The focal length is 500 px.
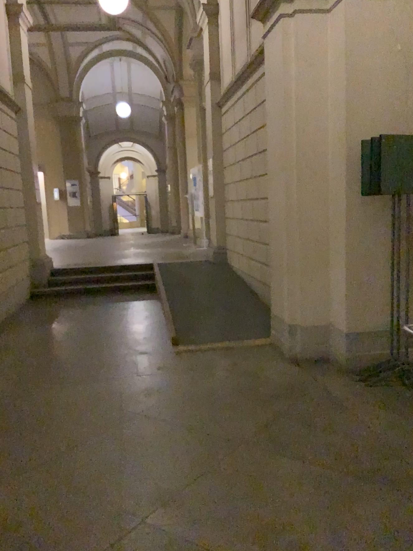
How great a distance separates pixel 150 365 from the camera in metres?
4.37

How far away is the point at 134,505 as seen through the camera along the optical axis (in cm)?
235

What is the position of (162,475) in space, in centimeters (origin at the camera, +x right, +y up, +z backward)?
(-23, -104, -260)

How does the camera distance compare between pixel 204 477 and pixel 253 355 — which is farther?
pixel 253 355

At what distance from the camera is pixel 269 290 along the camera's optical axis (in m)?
4.66

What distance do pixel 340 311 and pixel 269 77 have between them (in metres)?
2.01

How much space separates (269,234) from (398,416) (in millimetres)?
1914

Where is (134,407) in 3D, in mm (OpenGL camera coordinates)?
(-502, -916, -3481)

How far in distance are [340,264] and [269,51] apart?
72.9 inches

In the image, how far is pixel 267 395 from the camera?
142 inches

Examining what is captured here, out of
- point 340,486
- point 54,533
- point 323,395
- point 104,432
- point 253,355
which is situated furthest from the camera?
point 253,355

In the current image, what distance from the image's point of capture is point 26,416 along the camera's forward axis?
3.38 m

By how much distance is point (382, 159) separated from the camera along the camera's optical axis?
138 inches

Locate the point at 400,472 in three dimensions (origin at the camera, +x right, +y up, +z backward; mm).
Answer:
(982, -996, -2539)

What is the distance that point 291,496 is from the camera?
2384mm

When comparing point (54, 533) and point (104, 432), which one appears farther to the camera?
point (104, 432)

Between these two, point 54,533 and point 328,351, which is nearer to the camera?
point 54,533

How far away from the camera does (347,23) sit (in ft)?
12.3

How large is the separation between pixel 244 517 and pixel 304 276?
7.93 feet

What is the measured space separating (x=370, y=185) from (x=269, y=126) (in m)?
1.03

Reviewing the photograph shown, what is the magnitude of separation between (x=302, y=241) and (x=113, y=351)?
207 centimetres

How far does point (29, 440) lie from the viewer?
3039mm

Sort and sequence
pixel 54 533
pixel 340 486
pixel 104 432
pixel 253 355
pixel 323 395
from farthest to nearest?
pixel 253 355 > pixel 323 395 > pixel 104 432 > pixel 340 486 > pixel 54 533
